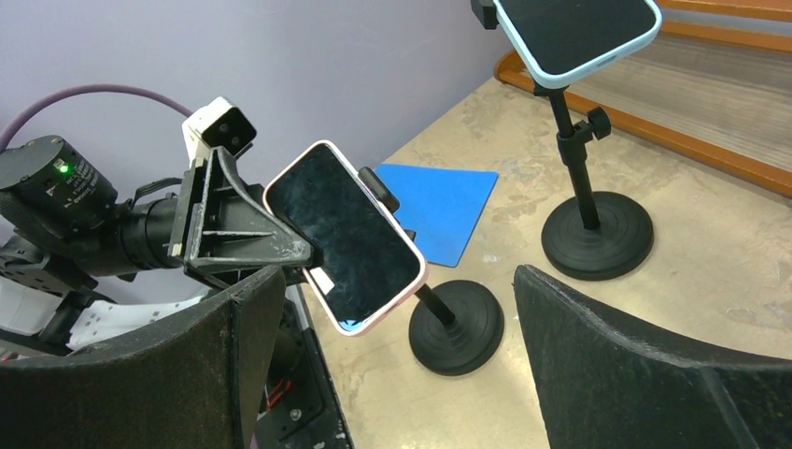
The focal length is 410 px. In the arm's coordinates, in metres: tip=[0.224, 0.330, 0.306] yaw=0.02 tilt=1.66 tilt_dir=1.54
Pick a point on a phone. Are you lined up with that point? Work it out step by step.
Phone: at (367, 273)
Spot straight below the gripper: below the image
Error right in the image: about -0.067 m
Error up in the image: about 0.078 m
Image right, in the arm's axes = (cos(yaw), sin(yaw)) = (cos(0.02), sin(0.02)) = (1.000, 0.020)
Image up, in the arm's axes = (-sin(yaw), cos(yaw)) = (-0.020, 1.000)
Move = error right * image right + error up * image up = -0.067 * (1.000, 0.020) + 0.078 * (-0.020, 1.000) = (-0.069, 0.077) m
Goal = tip + move = (0.224, 0.330) + (-0.069, 0.077) = (0.155, 0.407) m
Distance to move = sqrt((-0.069)^2 + 0.077^2) = 0.103 m
Lined up (within 0.02 m)? 0.103 >= 0.02, so no
